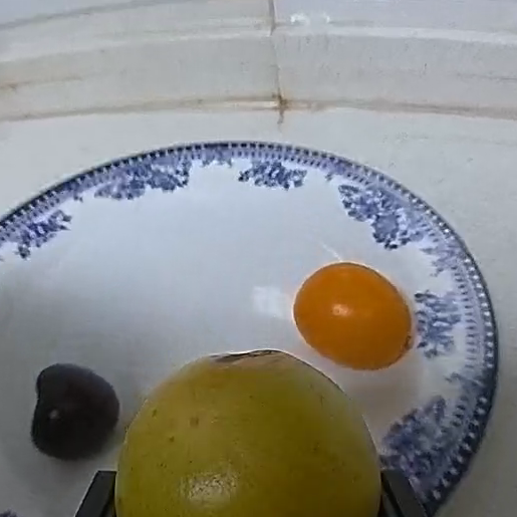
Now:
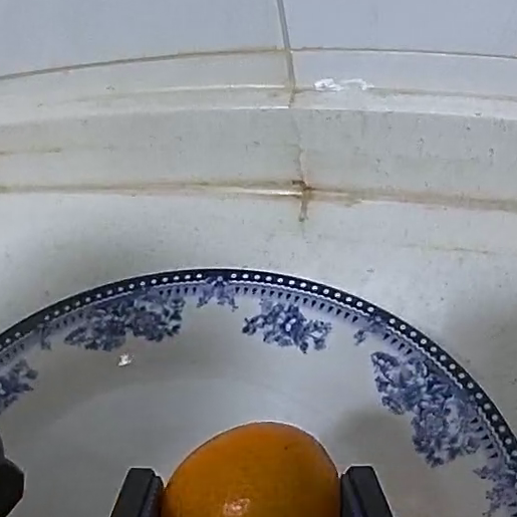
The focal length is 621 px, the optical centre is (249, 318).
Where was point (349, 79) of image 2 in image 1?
[316, 14]
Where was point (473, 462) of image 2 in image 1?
[419, 244]
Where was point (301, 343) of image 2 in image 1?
[284, 184]
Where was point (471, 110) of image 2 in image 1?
[409, 33]
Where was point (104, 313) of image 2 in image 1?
[127, 174]
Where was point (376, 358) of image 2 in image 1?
[342, 189]
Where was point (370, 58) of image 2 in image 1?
out of view
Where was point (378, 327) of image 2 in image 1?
[343, 170]
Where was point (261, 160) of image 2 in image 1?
[246, 79]
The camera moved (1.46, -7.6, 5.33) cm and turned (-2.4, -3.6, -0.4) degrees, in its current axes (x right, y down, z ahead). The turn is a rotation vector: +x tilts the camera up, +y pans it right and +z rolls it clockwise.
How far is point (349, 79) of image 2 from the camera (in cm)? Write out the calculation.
Match in image 1: (316, 14)
Lens distortion: too large to triangulate
Estimated depth ≈ 23.2 cm
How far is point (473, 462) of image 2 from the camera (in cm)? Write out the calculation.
Match in image 1: (419, 244)
Lens distortion: too large to triangulate
Estimated depth ≈ 16.3 cm
